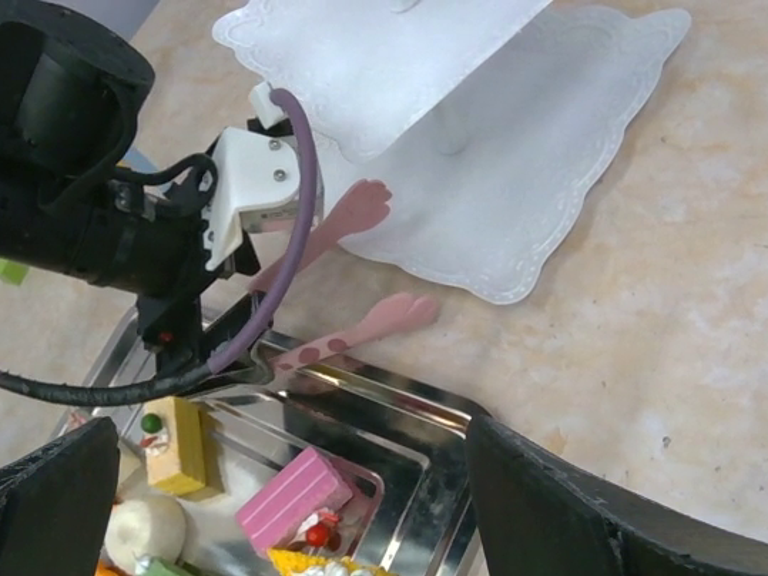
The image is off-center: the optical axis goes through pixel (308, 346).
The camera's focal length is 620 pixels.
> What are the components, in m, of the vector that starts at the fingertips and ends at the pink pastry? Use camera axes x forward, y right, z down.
(0.220, 0.005, 0.064)
